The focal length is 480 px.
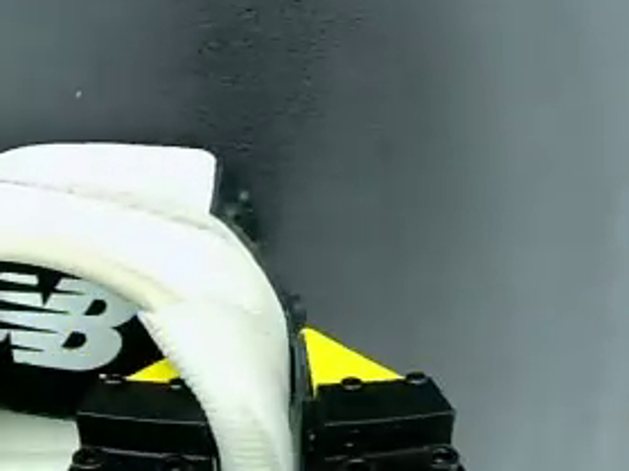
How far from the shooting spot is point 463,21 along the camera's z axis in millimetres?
173

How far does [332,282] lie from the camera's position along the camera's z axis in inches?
7.44

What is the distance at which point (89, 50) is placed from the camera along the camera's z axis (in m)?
0.149

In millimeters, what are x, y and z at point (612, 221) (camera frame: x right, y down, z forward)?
(154, 0, 213)

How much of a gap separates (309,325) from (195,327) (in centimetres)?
11.1

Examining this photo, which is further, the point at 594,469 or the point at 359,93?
the point at 594,469

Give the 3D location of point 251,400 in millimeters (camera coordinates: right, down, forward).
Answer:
(-11, 30, 82)

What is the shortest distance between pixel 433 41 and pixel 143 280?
0.480ft

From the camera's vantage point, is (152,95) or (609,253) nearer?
(152,95)

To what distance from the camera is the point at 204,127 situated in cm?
16.5

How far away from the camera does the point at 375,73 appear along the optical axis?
17.1cm

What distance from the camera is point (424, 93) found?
17.7 cm

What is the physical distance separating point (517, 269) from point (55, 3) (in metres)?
0.224

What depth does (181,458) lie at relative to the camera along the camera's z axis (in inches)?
3.06

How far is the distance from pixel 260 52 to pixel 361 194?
6.6 cm

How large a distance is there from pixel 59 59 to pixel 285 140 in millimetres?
90

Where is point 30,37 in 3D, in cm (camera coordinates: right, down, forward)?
(-10.6, -7.1, 14.3)

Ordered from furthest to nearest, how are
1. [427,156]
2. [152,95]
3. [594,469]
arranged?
[594,469], [427,156], [152,95]

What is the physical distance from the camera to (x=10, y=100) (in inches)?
5.81

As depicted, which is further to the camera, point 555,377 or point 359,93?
point 555,377

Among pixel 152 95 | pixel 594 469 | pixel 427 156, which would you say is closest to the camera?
pixel 152 95

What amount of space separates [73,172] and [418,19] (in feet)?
0.450

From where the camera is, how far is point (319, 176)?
17.7 centimetres
